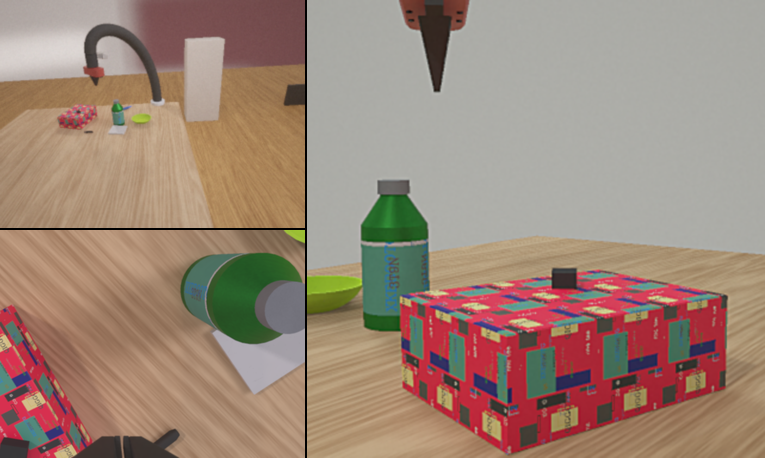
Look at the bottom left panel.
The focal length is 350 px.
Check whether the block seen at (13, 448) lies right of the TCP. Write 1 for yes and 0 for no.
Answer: 0
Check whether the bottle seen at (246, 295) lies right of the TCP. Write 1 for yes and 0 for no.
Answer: 1
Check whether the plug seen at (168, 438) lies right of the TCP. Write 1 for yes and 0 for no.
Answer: 1
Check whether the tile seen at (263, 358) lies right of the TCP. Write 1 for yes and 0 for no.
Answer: 1
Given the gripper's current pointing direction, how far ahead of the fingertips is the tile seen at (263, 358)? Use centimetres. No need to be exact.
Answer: 20cm
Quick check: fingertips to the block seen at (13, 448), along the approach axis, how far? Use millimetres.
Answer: 133mm
